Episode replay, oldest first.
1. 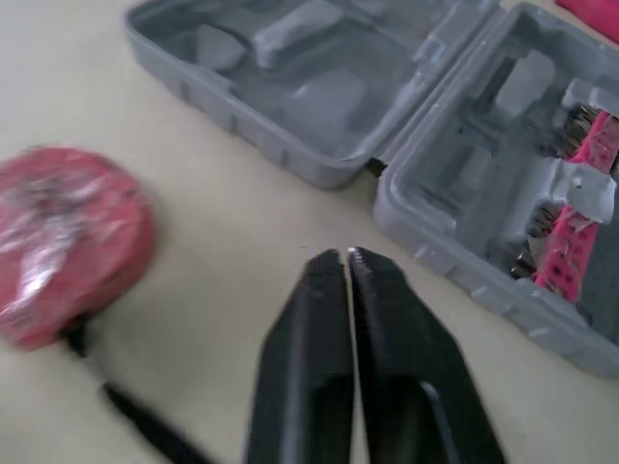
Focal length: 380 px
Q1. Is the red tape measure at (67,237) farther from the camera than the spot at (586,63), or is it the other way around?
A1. Between the red tape measure at (67,237) and the spot at (586,63), the one lying at greater depth is the spot at (586,63).

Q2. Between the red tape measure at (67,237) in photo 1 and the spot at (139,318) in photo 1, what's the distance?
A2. The Euclidean distance from the red tape measure at (67,237) in photo 1 to the spot at (139,318) in photo 1 measures 35 mm.

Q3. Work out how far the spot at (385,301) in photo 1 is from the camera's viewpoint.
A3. Seen from the camera, the spot at (385,301) in photo 1 lies at a depth of 70 mm.

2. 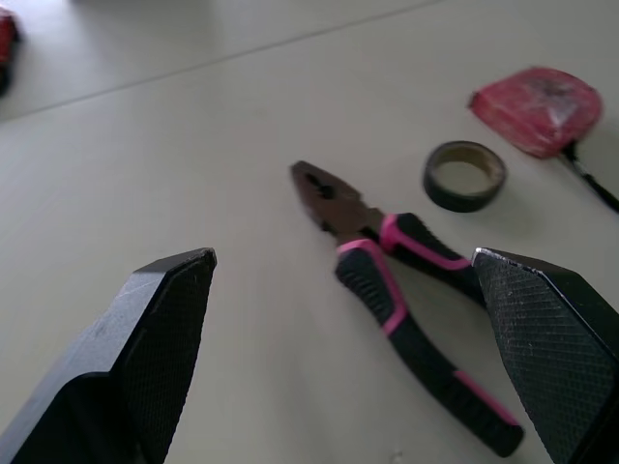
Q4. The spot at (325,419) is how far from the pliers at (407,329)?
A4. Between the pliers at (407,329) and the spot at (325,419), the distance is 45 mm.

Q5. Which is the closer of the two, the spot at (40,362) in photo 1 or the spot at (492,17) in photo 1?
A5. Looking at the spot at (40,362) in photo 1 and the spot at (492,17) in photo 1, what sits nearer the lens is the spot at (40,362) in photo 1.

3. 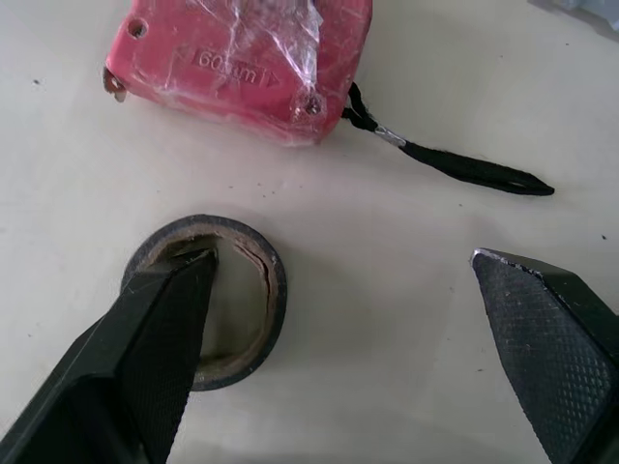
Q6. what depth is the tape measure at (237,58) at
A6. The z-distance from the camera to the tape measure at (237,58) is 96 mm.

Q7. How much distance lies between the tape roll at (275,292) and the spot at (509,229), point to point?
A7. The segment joining the tape roll at (275,292) and the spot at (509,229) has a length of 71 mm.

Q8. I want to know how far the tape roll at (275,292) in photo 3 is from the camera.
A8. The distance from the camera to the tape roll at (275,292) in photo 3 is 101 mm.

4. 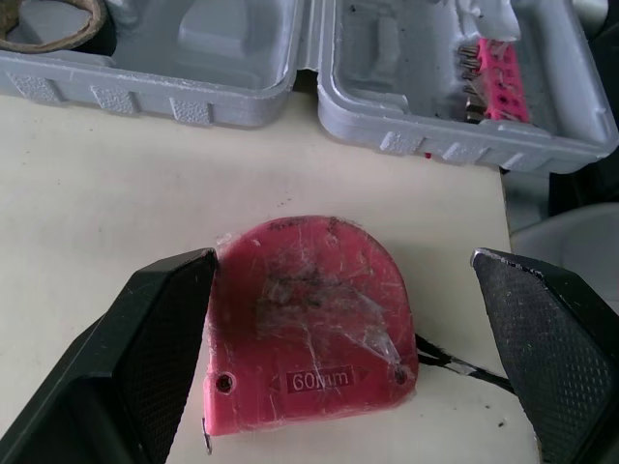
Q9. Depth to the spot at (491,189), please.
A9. The spot at (491,189) lies at roughly 146 mm from the camera.

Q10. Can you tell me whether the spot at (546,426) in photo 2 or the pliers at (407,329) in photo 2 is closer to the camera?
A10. Between the spot at (546,426) in photo 2 and the pliers at (407,329) in photo 2, the one more in the foreground is the spot at (546,426) in photo 2.

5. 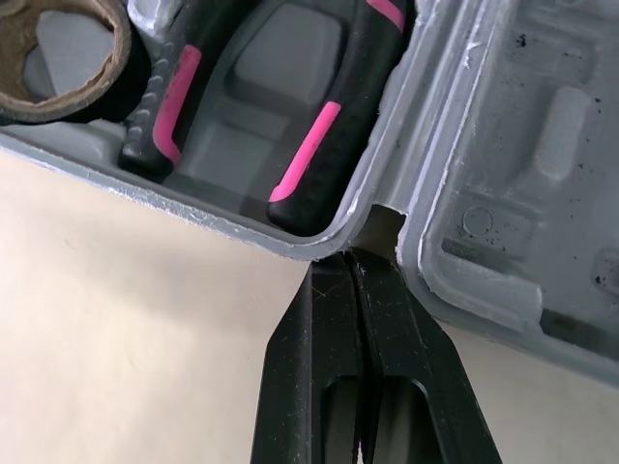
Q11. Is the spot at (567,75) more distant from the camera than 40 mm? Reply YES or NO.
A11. YES

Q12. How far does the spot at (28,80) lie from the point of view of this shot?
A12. The camera is separated from the spot at (28,80) by 102 mm.

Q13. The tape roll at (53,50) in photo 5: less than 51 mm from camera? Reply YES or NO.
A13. NO

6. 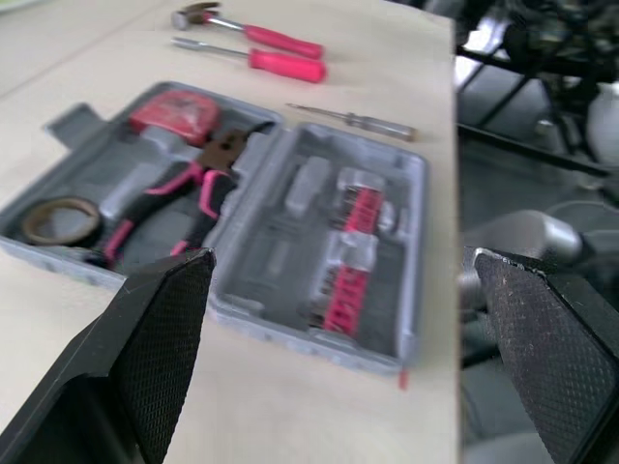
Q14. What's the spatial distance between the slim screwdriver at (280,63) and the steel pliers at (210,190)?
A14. The estimated distance from the steel pliers at (210,190) to the slim screwdriver at (280,63) is 222 mm.

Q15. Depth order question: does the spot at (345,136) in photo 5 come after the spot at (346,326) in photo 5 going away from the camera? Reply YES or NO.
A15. YES

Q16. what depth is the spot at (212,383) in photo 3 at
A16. The depth of the spot at (212,383) in photo 3 is 96 mm.

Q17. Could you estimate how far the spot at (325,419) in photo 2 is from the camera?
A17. The range from the camera to the spot at (325,419) in photo 2 is 139 mm.

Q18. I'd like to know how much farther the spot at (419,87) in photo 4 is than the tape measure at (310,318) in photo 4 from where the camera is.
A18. The spot at (419,87) in photo 4 is farther from the camera than the tape measure at (310,318) in photo 4 by 60 mm.

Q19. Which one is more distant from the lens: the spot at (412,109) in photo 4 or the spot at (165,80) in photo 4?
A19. Of the spot at (412,109) in photo 4 and the spot at (165,80) in photo 4, the one sitting further away is the spot at (412,109) in photo 4.

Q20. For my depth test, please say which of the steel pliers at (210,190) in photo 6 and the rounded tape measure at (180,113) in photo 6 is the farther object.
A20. Looking at the steel pliers at (210,190) in photo 6 and the rounded tape measure at (180,113) in photo 6, the one further back is the rounded tape measure.

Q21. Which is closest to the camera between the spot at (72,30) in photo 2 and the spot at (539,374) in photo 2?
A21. The nearer to the camera, of the spot at (72,30) in photo 2 and the spot at (539,374) in photo 2, is the spot at (539,374) in photo 2.

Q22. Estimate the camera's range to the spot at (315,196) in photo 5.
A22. Along the camera's viewing axis, the spot at (315,196) in photo 5 is 84 mm out.

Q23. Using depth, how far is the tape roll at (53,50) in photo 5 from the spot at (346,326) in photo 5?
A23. As the crow flies, the tape roll at (53,50) in photo 5 to the spot at (346,326) in photo 5 is 109 mm.

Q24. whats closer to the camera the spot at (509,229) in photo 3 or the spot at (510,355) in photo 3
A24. Looking at the spot at (509,229) in photo 3 and the spot at (510,355) in photo 3, the camera sits closer to the spot at (510,355) in photo 3.

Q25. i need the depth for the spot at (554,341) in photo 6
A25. The distance from the camera to the spot at (554,341) in photo 6 is 70 mm.

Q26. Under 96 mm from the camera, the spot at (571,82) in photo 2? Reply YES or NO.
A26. NO

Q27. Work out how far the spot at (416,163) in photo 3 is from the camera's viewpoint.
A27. From the lens, the spot at (416,163) in photo 3 is about 112 mm away.

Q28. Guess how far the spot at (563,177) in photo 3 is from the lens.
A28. From where the picture was taken, the spot at (563,177) in photo 3 is about 115 mm away.

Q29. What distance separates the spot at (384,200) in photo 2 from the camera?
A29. The picture puts the spot at (384,200) in photo 2 at a depth of 195 mm.

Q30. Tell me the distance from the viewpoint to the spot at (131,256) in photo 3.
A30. The depth of the spot at (131,256) in photo 3 is 104 mm.

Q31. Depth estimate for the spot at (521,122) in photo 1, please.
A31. The z-distance from the camera to the spot at (521,122) in photo 1 is 211 mm.

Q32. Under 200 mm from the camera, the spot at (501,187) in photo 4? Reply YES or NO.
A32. YES

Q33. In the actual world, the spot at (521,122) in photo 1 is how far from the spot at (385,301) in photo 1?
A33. The spot at (385,301) in photo 1 lies at a distance from the spot at (521,122) in photo 1 of about 189 mm.

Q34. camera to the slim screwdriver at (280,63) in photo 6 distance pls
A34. Relative to the camera, the slim screwdriver at (280,63) in photo 6 sits at a depth of 415 mm.

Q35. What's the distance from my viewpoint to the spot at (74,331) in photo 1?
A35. The camera is separated from the spot at (74,331) in photo 1 by 116 mm.

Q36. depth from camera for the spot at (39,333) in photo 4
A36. The range from the camera to the spot at (39,333) in photo 4 is 102 mm.

